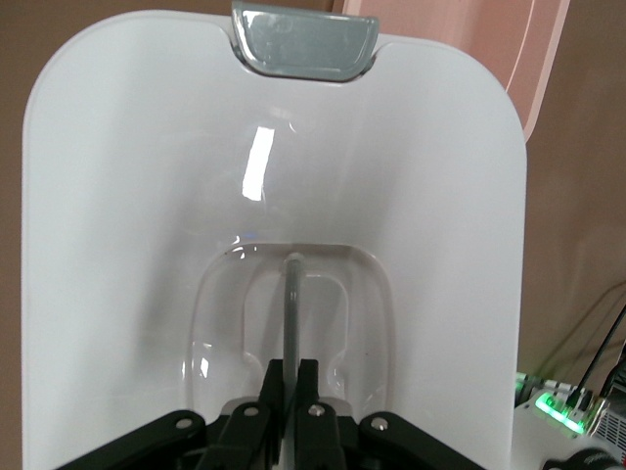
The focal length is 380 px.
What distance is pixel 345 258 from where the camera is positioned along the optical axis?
208 mm

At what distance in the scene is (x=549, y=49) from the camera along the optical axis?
1.259 ft

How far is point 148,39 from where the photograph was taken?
158mm

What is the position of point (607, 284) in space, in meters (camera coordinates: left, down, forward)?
(-0.539, 0.083, 0.694)

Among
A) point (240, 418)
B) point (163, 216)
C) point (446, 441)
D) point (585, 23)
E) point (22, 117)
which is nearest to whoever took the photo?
point (240, 418)

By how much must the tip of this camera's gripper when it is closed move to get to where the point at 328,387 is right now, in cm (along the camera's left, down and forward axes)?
(-1.7, 1.8, 4.1)

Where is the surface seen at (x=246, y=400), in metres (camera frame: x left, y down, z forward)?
(0.023, 0.054, 0.125)

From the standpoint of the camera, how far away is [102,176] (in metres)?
0.168

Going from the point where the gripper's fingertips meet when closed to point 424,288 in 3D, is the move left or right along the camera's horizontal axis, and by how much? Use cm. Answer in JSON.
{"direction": "right", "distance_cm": 6.9}

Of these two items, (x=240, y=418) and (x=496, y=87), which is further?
(x=496, y=87)

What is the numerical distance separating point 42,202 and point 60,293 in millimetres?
40

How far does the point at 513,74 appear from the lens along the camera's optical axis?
1.319 feet

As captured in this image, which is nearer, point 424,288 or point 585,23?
point 424,288

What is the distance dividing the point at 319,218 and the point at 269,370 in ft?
0.270

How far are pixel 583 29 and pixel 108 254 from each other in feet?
2.358

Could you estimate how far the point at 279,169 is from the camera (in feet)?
0.611

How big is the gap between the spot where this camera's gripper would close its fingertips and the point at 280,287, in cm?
5.2

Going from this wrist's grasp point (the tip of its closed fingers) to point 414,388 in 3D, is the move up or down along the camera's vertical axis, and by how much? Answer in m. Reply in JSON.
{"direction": "down", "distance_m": 0.020}

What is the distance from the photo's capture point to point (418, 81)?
18.1cm

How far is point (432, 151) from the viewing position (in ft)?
0.633

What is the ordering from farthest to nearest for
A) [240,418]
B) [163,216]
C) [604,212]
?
1. [604,212]
2. [163,216]
3. [240,418]

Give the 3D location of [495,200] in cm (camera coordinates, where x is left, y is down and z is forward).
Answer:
(-9.2, -2.0, 19.4)

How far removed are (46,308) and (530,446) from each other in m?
0.693

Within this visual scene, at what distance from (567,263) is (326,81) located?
653 millimetres

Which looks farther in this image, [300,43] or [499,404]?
[499,404]

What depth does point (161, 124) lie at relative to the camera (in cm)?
17.2

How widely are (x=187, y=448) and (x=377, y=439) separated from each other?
0.053 meters
